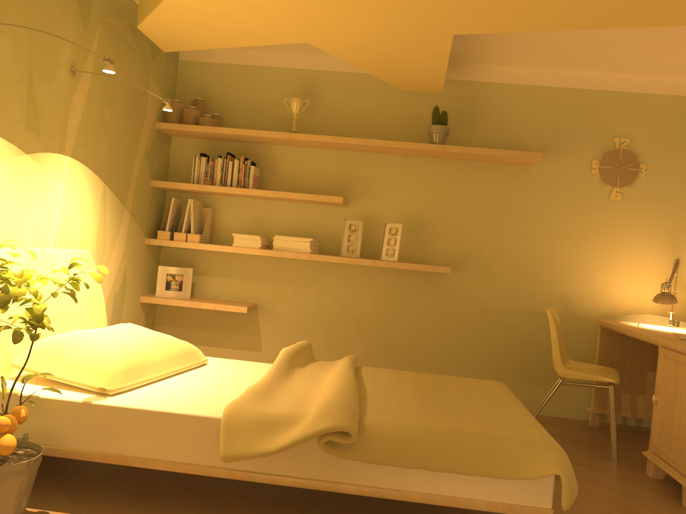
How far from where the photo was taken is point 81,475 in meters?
2.43

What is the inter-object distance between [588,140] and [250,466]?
3270 mm

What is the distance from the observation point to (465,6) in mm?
2647

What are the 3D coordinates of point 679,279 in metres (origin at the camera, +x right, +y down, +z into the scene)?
(2.32, 0.15, 4.09)

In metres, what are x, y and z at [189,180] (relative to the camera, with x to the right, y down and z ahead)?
(-1.13, -0.56, 4.36)

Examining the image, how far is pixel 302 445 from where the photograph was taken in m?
2.09

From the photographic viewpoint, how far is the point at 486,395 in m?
2.68

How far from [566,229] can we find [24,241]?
3.34 m

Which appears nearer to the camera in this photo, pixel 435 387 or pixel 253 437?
pixel 253 437

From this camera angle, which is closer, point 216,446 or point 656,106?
point 216,446

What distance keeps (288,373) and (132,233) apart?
5.83 feet

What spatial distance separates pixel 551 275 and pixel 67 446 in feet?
10.5

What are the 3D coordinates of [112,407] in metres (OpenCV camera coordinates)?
(-0.83, 0.54, 2.14)

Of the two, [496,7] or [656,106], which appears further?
[656,106]

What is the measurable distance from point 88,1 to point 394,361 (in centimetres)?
292

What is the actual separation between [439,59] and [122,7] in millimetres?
1858

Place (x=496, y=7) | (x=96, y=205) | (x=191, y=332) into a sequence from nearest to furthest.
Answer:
(x=496, y=7) → (x=96, y=205) → (x=191, y=332)

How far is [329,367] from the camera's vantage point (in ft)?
9.73

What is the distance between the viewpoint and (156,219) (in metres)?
4.23

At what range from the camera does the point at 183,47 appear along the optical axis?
11.8 ft

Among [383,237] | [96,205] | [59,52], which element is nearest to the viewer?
[59,52]

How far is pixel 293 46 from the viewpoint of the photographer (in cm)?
413

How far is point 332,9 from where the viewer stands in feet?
9.23
